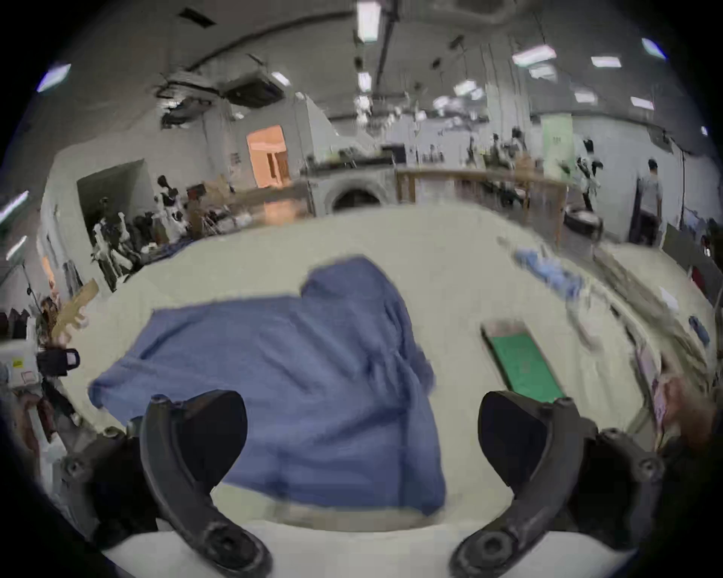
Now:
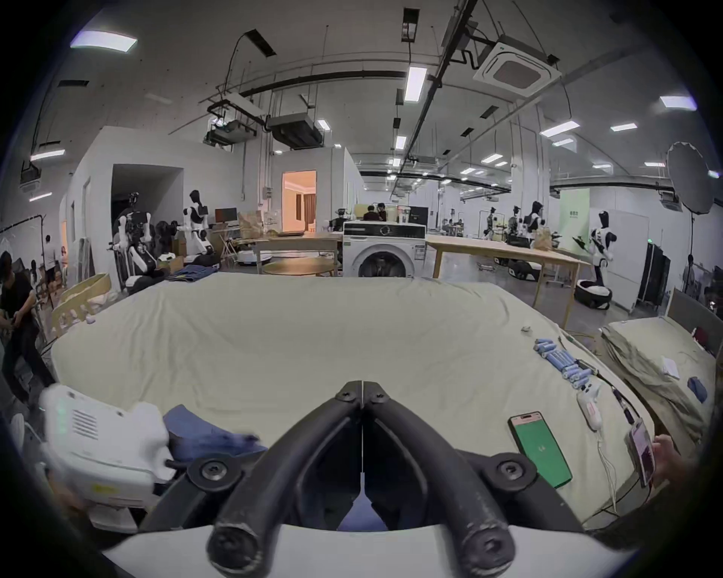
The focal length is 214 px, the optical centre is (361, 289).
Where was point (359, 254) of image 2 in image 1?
[328, 194]
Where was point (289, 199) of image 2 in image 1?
[259, 160]
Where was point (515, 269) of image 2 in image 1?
[500, 197]
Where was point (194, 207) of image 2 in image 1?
[164, 191]
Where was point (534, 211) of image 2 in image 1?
[515, 137]
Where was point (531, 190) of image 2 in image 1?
[510, 119]
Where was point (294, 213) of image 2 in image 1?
[268, 174]
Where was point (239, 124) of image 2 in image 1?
[191, 99]
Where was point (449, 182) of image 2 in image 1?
[423, 116]
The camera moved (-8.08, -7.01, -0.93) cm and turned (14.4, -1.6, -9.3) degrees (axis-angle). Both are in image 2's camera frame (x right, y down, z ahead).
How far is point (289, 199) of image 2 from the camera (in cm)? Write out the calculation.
Same point in image 1: (259, 160)
Lens distortion: too large to triangulate
Estimated depth ≈ 621.0 cm
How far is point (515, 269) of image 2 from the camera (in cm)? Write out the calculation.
Same point in image 1: (500, 197)
Lens distortion: too large to triangulate
Estimated depth ≈ 335.1 cm
